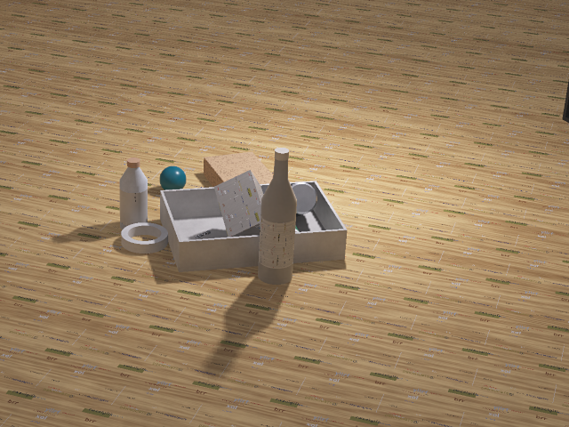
Estimate the true distance between the surface at (528,81) and the surface at (70,318). Reply in plain English. Answer: Looks like 1.96 meters.
how far the box located at (240,205) from the ball located at (172,178)
Reply in plain English. Answer: The distance is about 0.30 meters.
At what distance from the camera does the box located at (240,205) appear? Reply in plain English. Answer: The camera is 2.76 meters from the box located at (240,205).
the depth at the ball located at (172,178)? Reply in plain English. Answer: It's roughly 3.00 meters from the lens.
Quick one: depth of the bottle located at (132,195)? Reply in plain English. Answer: Approximately 2.80 meters.
Depth of the surface at (70,318) from the viewer? Reply in plain English. Answer: Approximately 2.49 meters.
